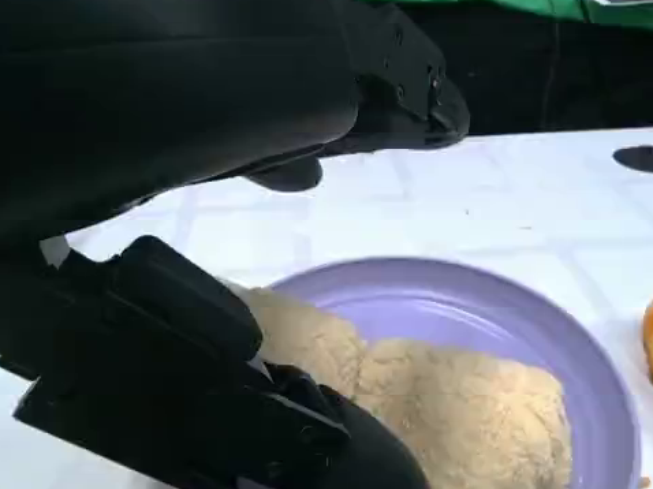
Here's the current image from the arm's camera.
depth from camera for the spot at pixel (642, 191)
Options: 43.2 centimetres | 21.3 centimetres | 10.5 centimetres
43.2 centimetres
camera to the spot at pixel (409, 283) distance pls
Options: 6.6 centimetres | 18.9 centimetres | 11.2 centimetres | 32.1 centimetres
32.1 centimetres
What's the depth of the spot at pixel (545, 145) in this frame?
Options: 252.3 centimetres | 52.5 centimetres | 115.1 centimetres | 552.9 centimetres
52.5 centimetres
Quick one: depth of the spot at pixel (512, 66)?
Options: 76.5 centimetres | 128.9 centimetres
76.5 centimetres
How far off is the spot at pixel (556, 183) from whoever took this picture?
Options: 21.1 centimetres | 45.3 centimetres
45.3 centimetres
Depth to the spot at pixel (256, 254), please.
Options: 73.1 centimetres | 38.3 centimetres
38.3 centimetres
